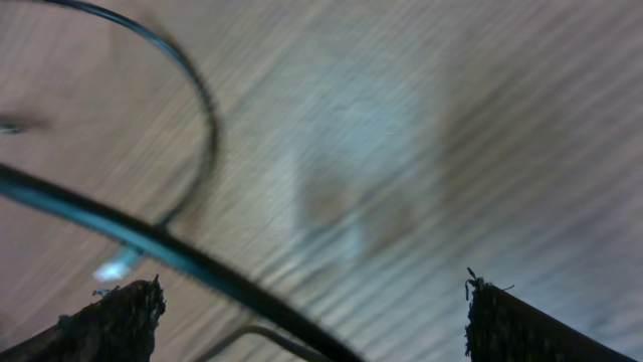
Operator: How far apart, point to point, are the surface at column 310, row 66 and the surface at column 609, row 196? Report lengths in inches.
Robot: 6.1 in
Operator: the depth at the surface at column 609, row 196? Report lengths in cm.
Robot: 14.4 cm
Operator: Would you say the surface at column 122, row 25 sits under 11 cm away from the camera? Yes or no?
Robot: No
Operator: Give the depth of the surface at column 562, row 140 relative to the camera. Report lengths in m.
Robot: 0.147 m
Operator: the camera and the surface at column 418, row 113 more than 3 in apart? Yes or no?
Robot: Yes
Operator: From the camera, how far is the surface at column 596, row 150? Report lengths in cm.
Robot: 14.4 cm
